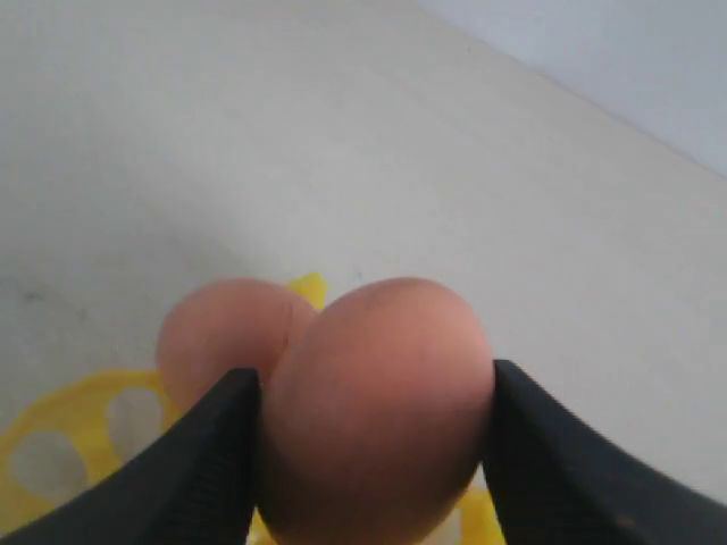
| the brown egg @ x=385, y=341 depth value | 10cm. |
| pixel x=590, y=348 distance from viewpoint | 23cm. |
| pixel x=375, y=310 depth estimate | 10cm. |
| pixel x=320, y=131 distance to camera | 32cm. |
| camera proximity pixel x=319, y=63 vs pixel x=314, y=153 | Pixel x=314, y=153. |
| pixel x=386, y=144 depth from viewpoint | 32cm. |
| depth to pixel x=470, y=204 | 29cm. |
